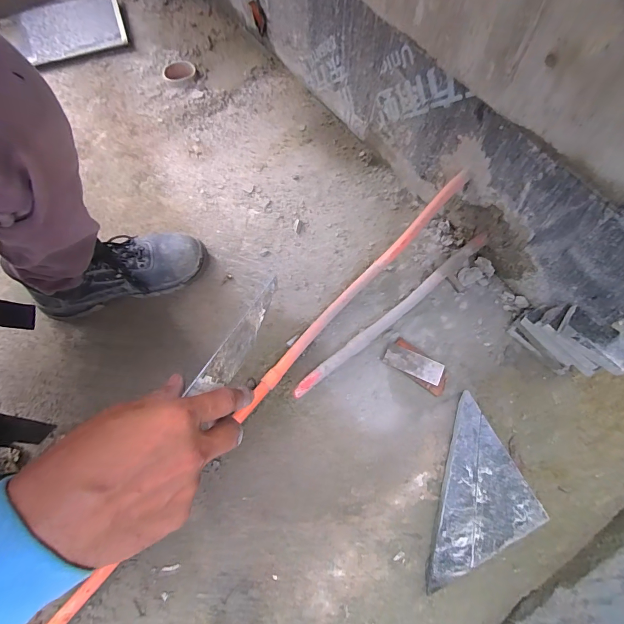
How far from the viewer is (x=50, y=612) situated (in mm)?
493

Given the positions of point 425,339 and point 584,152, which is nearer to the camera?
point 584,152

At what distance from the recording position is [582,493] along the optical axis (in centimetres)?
54.8

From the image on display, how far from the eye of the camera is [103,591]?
503 millimetres

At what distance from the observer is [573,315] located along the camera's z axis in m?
0.534

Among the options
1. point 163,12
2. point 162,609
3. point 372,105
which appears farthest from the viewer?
point 163,12

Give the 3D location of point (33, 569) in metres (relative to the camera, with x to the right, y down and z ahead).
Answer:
(-0.132, 0.122, 0.163)

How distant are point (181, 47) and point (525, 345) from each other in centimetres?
111.2

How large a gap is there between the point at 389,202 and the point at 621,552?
67.1 centimetres

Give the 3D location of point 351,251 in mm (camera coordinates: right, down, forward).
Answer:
(79, -123, 696)

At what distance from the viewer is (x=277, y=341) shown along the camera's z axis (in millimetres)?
631

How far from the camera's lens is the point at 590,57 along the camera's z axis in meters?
0.378

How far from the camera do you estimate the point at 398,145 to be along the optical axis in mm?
695

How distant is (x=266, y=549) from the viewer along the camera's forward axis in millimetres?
517

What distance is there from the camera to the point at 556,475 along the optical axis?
0.558 meters

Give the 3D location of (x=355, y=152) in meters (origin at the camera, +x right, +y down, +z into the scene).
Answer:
(0.099, -0.368, 0.791)

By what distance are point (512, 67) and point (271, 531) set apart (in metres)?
0.733

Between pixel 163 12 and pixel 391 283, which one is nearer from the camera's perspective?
pixel 391 283

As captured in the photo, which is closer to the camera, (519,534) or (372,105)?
(519,534)

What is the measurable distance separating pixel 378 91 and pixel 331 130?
0.555 ft

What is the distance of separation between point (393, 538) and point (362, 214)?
0.587 meters

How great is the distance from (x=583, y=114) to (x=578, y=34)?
8.4cm

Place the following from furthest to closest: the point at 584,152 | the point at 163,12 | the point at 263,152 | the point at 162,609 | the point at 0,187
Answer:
the point at 163,12 → the point at 263,152 → the point at 162,609 → the point at 584,152 → the point at 0,187
